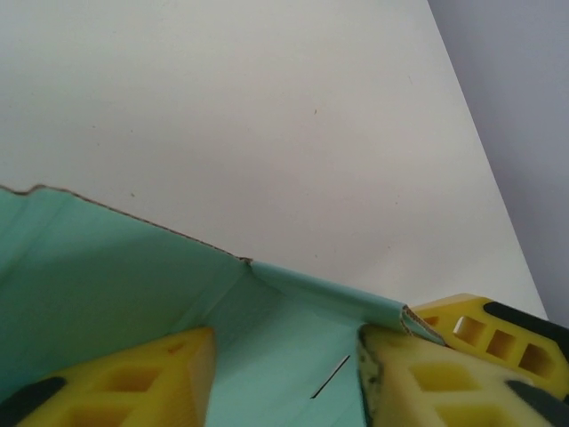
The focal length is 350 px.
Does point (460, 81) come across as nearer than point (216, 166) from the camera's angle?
No

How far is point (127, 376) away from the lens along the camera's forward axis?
73 mm

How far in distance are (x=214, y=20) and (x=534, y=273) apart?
0.600 metres

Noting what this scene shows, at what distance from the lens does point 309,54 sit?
0.334 meters

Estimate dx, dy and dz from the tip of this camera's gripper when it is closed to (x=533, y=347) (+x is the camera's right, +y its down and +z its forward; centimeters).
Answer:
(10.8, 2.4, 5.8)

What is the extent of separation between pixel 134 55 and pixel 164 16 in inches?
1.72

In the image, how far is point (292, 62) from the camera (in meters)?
0.317

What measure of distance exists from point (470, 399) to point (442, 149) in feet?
1.486

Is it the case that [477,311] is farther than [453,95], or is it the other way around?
[453,95]

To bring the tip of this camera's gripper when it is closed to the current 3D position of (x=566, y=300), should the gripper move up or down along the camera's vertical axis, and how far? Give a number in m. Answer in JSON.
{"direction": "down", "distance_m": 0.098}

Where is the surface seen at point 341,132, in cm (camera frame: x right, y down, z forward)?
(5.8, -7.9, 33.7)

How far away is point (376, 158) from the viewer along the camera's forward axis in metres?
0.361

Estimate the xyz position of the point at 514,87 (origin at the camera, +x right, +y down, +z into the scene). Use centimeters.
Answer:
(35.6, -19.2, 52.7)

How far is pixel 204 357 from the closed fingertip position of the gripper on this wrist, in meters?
0.022

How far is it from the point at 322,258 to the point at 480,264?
28.1cm

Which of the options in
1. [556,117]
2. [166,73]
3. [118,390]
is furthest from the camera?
[556,117]

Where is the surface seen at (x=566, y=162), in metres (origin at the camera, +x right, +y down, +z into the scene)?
(0.410, -0.074, 0.496)

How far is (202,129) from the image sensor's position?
24.2 centimetres

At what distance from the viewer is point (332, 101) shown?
33.8cm

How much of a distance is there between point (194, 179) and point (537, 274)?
0.586 metres

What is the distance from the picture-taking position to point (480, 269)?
0.446 m

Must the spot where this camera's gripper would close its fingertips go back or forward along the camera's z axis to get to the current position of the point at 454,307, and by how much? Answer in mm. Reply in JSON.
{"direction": "forward", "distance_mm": 85}

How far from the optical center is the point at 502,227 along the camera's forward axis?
0.521 meters

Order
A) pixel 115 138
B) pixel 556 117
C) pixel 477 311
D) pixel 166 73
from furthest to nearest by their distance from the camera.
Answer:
pixel 556 117
pixel 166 73
pixel 115 138
pixel 477 311

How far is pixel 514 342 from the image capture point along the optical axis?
153 millimetres

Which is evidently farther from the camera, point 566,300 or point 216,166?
point 566,300
